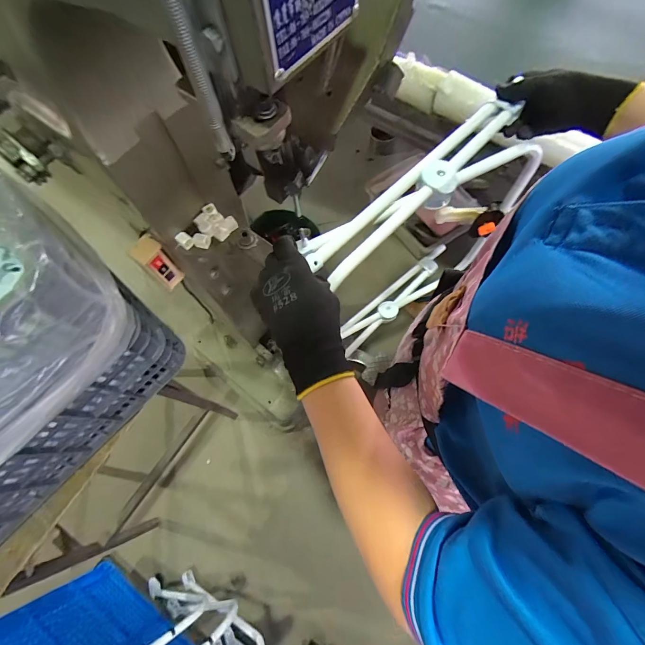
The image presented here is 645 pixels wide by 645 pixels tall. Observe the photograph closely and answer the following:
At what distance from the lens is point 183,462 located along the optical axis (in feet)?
4.262

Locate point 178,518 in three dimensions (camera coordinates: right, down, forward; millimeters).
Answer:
(-543, 737, 1250)

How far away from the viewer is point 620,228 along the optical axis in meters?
0.165

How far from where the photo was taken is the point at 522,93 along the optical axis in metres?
0.443

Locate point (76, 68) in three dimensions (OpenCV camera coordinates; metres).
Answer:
(-0.253, -0.261, 0.342)

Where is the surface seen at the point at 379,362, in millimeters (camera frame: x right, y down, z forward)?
(211, 151, 1236)

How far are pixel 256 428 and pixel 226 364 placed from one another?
287 millimetres

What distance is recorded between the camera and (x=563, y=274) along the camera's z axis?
0.172m

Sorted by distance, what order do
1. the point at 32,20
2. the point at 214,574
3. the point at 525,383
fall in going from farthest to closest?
the point at 214,574 → the point at 32,20 → the point at 525,383

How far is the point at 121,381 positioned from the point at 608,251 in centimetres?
68.2

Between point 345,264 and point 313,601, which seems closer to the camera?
point 345,264

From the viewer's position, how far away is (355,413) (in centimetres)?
28.1

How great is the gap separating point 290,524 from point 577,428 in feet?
4.194

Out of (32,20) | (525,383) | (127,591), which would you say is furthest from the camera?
(127,591)

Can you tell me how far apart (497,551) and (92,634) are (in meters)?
1.159

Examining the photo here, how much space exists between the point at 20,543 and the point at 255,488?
2.424 feet

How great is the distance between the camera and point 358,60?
22.5 centimetres

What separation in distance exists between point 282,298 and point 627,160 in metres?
0.254

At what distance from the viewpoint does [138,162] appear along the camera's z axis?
0.446 meters

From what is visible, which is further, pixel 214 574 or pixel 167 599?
pixel 214 574

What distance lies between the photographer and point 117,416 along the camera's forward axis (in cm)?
66.5

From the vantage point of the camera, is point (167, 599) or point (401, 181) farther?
point (167, 599)

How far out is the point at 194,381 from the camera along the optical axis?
1.445 metres
